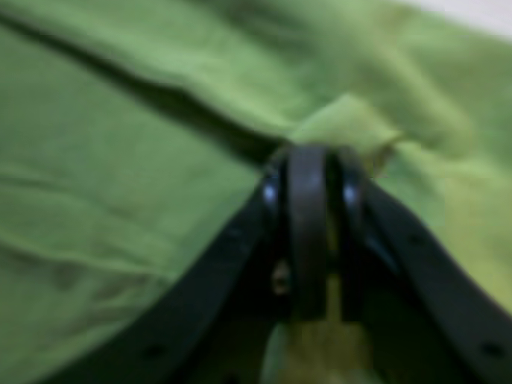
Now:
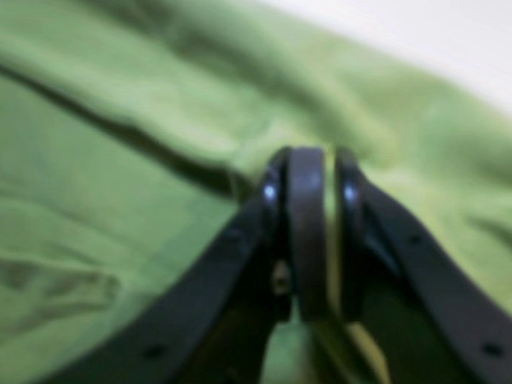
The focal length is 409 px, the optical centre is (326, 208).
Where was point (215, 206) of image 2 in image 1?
hidden
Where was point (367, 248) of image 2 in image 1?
on the gripper
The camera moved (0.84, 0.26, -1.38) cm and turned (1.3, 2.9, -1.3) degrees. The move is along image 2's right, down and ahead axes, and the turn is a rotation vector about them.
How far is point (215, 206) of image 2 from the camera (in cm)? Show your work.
Match in image 1: hidden, so can't triangulate
Estimated depth: about 14.4 cm
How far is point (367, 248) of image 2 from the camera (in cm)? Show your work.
Match in image 1: it moves with the camera, so can't triangulate
Estimated depth: about 8.9 cm
